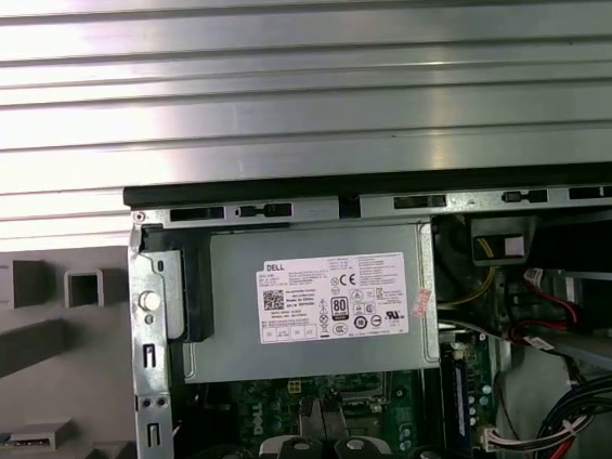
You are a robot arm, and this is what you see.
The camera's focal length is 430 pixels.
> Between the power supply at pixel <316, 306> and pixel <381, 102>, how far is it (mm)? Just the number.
244
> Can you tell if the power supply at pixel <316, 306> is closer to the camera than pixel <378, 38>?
Yep.
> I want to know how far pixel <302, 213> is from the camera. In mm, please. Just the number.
216
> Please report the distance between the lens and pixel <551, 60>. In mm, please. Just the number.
408
